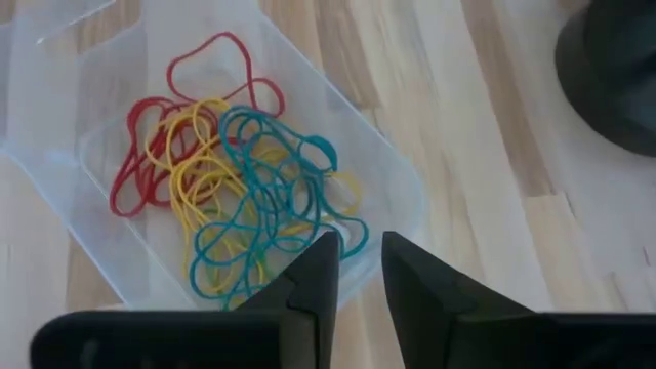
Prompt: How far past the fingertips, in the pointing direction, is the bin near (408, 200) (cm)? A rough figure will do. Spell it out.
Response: Twelve centimetres

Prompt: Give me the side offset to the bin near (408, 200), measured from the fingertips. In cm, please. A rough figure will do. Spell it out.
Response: Five centimetres right

